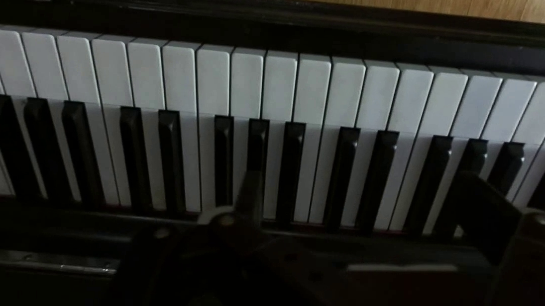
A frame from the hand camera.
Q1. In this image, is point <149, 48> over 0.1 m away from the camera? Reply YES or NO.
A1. YES

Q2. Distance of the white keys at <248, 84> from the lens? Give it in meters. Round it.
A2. It's 0.26 m away.

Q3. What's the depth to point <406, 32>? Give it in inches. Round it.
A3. The depth is 10 in.

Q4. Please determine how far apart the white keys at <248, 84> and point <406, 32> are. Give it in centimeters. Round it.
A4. Looks like 12 cm.

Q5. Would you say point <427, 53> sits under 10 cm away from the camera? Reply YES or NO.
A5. NO

